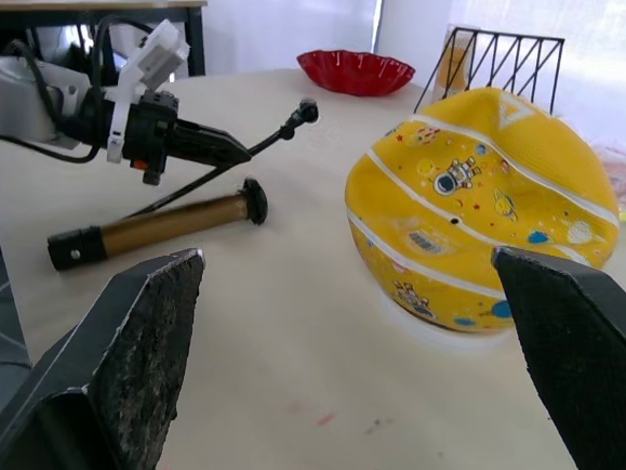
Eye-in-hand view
Who is nearer to the camera, the surface at (209, 210) or the surface at (391, 167)? Answer: The surface at (391, 167)
How far is the surface at (134, 452) located from the surface at (45, 133)? Answer: 0.333 meters
is the surface at (134, 452) more distant from the lens than the surface at (282, 253)
Write 1 for yes and 0 for no. Answer: 0
In the actual world, the surface at (209, 210) is how far from the surface at (14, 251)? Answer: 0.171 meters
Where along the depth axis is the surface at (45, 133), counting from the camera? Answer: 0.322 meters
Where along the depth axis is the surface at (14, 251), counting from the camera? Answer: 0.363 meters
What is the distance between the camera and the surface at (35, 77)? Answer: 0.301 meters
